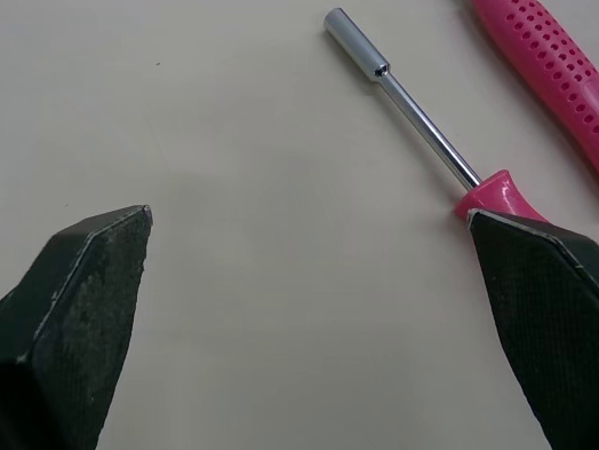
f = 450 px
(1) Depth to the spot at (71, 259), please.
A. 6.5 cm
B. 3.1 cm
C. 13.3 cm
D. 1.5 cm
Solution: A
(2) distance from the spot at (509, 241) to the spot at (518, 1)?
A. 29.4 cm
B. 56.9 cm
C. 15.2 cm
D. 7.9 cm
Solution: C
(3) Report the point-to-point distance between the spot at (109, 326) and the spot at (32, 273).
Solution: 1.6 cm.
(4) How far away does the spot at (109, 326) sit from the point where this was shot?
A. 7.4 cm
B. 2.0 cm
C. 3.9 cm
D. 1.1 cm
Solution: A
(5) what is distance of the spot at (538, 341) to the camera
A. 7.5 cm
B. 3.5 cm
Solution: A
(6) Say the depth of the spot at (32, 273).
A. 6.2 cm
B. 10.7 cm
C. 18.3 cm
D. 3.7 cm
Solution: A
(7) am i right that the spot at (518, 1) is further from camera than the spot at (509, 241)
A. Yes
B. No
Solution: A
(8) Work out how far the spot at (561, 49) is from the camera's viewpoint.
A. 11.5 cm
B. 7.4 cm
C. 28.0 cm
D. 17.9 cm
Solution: D
